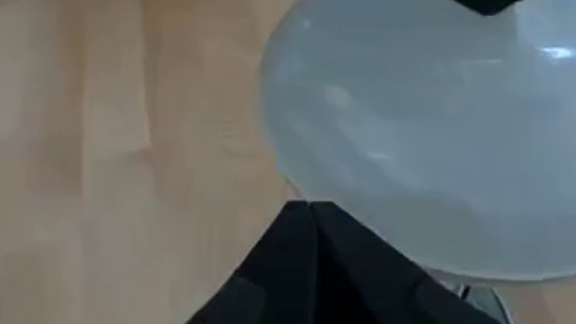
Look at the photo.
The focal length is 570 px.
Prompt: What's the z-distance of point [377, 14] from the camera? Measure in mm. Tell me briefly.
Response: In this image, the depth of point [377, 14] is roughly 134 millimetres.

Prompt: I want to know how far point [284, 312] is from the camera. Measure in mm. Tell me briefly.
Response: Seen from the camera, point [284, 312] lies at a depth of 66 millimetres.

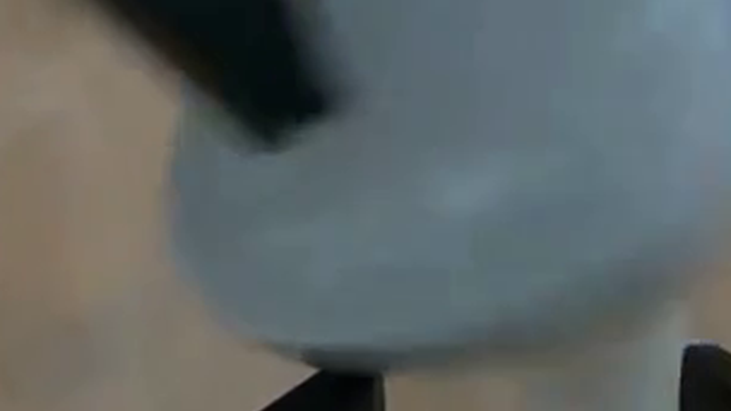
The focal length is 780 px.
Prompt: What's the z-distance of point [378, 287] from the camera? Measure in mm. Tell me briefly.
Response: In this image, the depth of point [378, 287] is roughly 87 millimetres.

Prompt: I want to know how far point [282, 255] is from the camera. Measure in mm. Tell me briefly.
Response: Seen from the camera, point [282, 255] lies at a depth of 92 millimetres.

